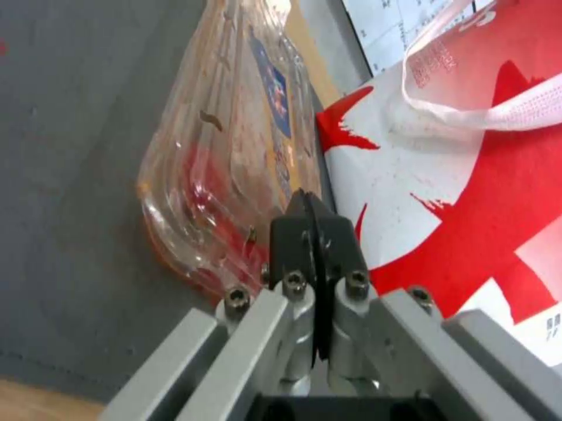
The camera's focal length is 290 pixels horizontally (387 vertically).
What's the camera's distance to the spot at pixel x=537, y=229?
a. 9 centimeters
b. 19 centimeters
c. 40 centimeters
d. 5 centimeters

b

From where the camera stands, is the spot at pixel x=449, y=176 or the spot at pixel x=83, y=201 closer?
a. the spot at pixel x=83, y=201
b. the spot at pixel x=449, y=176

a

Using depth, how far is the spot at pixel x=449, y=176 from the spot at pixel x=83, y=201?
a. 24 centimeters
b. 11 centimeters
c. 52 centimeters

a

Find the real distance, not the image one, between the spot at pixel x=25, y=338 and the spot at pixel x=134, y=293.
a. 5 centimeters
b. 3 centimeters

b

Which is nearer in depth, the spot at pixel x=25, y=338 or the spot at pixel x=152, y=298?
a. the spot at pixel x=152, y=298
b. the spot at pixel x=25, y=338

b

How far away does the spot at pixel x=134, y=293 sit from the point where this was shot?
a. 47 centimeters
b. 10 centimeters
c. 4 centimeters
d. 22 centimeters

b

I want to know how far the spot at pixel x=537, y=229 is from the spot at pixel x=152, y=298.
a. 45 centimeters
b. 24 centimeters

b

